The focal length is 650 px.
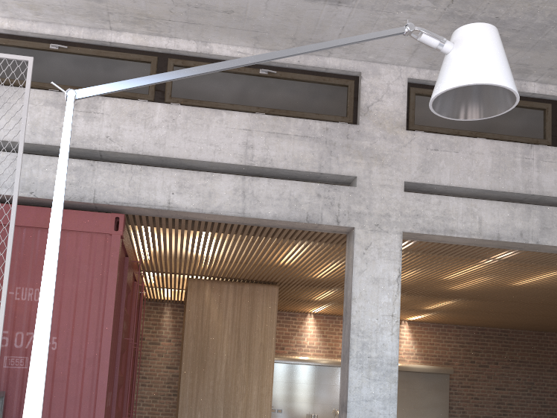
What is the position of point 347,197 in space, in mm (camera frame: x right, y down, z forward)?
(730, -110, 7063)

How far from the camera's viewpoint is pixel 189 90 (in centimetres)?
720

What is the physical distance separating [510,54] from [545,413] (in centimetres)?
1070

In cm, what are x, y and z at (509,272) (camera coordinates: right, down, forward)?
(312, 86, 891)

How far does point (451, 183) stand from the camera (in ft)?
23.9

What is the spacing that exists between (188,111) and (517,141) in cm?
370

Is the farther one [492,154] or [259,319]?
[259,319]

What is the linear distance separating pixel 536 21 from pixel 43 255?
531 centimetres

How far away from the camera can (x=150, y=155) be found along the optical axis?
684 centimetres

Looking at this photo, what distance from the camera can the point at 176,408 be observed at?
13.6m

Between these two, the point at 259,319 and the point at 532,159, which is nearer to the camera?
the point at 532,159

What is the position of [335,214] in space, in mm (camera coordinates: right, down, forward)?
(601, 70, 6994)

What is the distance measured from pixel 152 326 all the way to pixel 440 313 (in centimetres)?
614

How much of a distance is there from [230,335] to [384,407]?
13.9ft

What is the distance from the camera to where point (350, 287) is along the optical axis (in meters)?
6.89

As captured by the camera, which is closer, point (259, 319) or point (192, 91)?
point (192, 91)

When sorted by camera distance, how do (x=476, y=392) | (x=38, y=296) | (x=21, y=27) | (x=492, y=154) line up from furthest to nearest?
(x=476, y=392) > (x=492, y=154) > (x=21, y=27) > (x=38, y=296)

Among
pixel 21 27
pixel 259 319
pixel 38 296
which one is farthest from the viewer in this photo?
pixel 259 319

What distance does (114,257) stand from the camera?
6605 millimetres

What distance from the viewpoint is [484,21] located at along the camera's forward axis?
6663mm

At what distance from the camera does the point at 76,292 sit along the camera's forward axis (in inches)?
255

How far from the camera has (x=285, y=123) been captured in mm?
7171

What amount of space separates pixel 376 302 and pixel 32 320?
351cm
